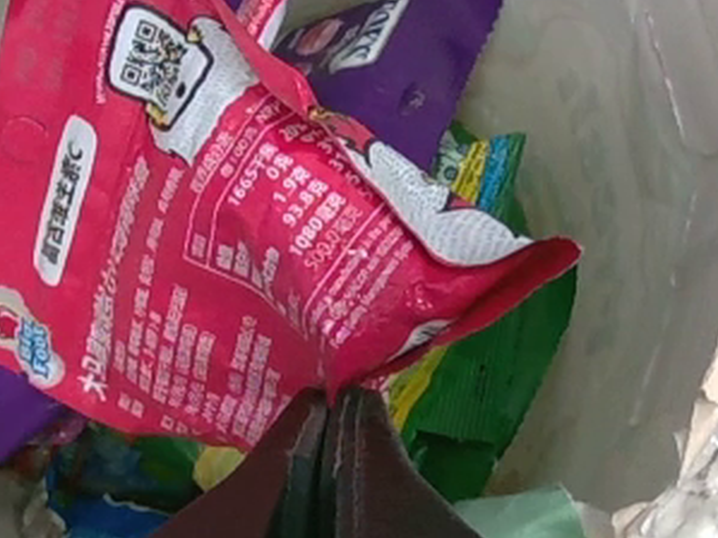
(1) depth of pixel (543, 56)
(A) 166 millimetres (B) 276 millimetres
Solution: (B)
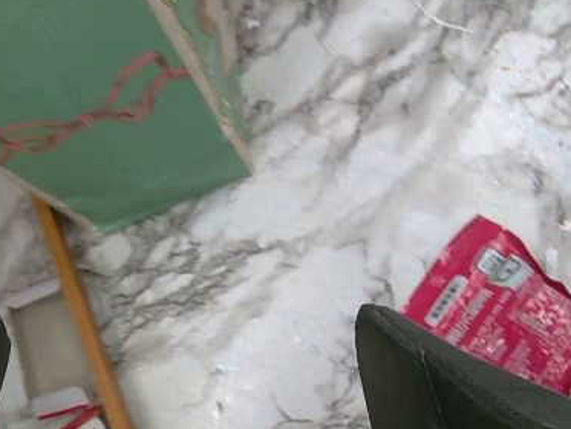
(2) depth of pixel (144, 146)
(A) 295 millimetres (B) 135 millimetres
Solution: (A)
